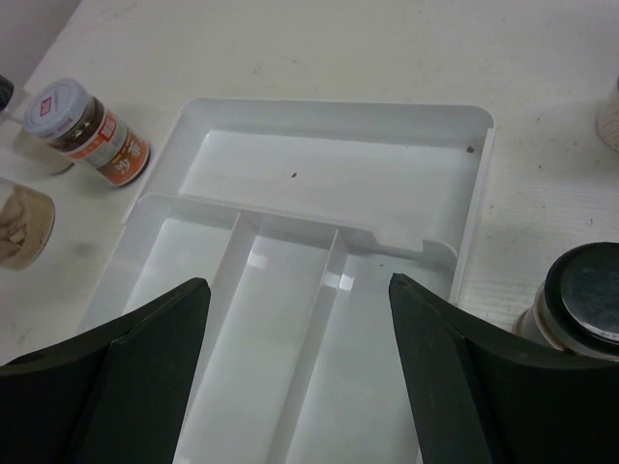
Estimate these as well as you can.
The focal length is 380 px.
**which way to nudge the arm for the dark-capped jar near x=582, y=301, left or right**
Right.

